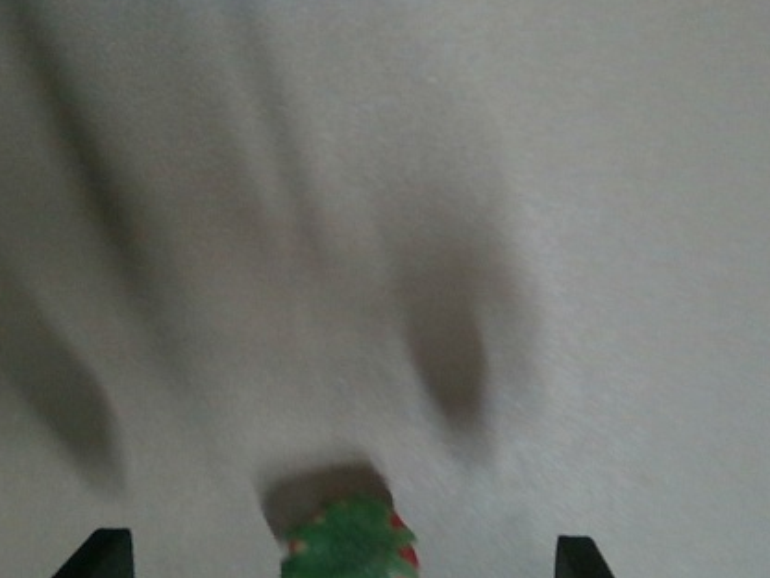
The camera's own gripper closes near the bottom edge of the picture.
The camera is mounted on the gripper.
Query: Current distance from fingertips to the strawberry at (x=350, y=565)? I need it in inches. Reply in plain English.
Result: Right now, the strawberry at (x=350, y=565) is 0.1 inches from the gripper tips.
